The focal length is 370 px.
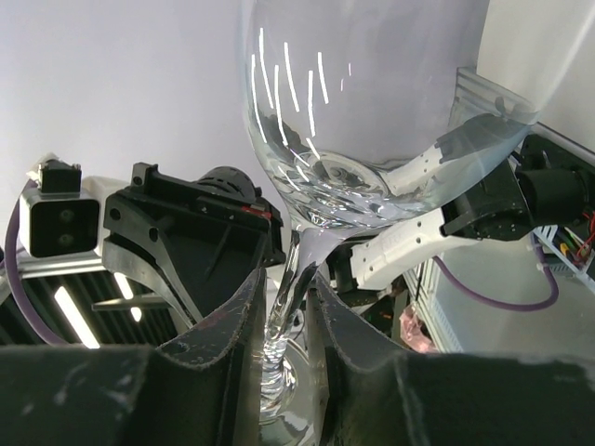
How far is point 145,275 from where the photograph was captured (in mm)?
220

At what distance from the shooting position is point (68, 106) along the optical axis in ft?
1.961

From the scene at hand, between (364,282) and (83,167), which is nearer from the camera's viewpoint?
(364,282)

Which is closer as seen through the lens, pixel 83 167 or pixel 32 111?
pixel 32 111

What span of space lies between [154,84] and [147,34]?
0.237ft

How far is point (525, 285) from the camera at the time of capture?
1.649ft

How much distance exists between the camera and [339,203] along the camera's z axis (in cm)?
10.9

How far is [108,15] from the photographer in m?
0.531

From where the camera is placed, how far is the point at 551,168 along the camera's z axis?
41.6 centimetres

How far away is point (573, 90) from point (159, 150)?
0.603m

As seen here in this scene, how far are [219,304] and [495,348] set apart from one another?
22.85 inches

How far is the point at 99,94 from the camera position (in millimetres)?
591

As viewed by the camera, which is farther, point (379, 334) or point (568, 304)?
point (568, 304)

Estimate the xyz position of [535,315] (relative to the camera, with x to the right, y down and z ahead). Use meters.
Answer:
(0.322, 0.121, 0.486)

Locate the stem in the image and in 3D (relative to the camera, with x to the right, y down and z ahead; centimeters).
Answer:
(290, 288), at (-0.2, 2.2, 13.0)

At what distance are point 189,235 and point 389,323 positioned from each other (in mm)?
3299

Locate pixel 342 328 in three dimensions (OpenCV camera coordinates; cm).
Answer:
(1.1, 2.4, 8.6)

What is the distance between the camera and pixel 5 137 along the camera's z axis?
612 mm
